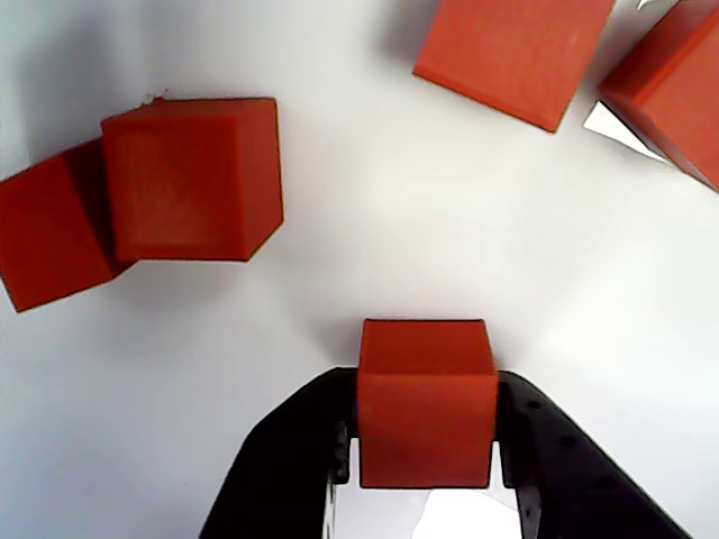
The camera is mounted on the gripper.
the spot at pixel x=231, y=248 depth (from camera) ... 7.8 cm
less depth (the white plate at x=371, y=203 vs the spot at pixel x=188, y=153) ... The spot at pixel x=188, y=153
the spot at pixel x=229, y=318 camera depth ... 10.7 cm
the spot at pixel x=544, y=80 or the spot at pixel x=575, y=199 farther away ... The spot at pixel x=575, y=199
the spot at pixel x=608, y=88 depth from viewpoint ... 8.8 cm
